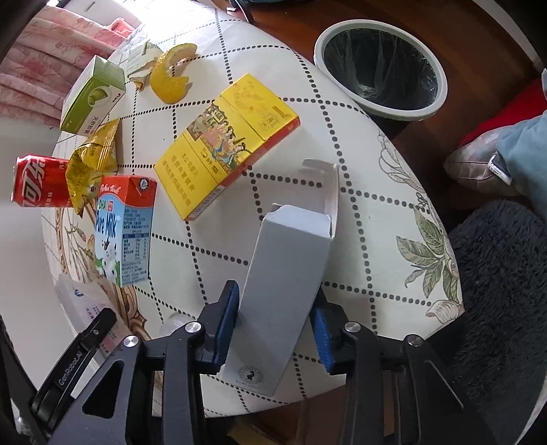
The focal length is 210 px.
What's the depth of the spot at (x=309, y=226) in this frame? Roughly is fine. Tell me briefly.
About 9 centimetres from the camera.
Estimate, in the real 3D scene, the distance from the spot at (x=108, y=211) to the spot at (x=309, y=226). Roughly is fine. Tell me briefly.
Around 16 centimetres, point to point.
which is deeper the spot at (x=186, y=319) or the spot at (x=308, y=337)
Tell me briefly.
The spot at (x=186, y=319).
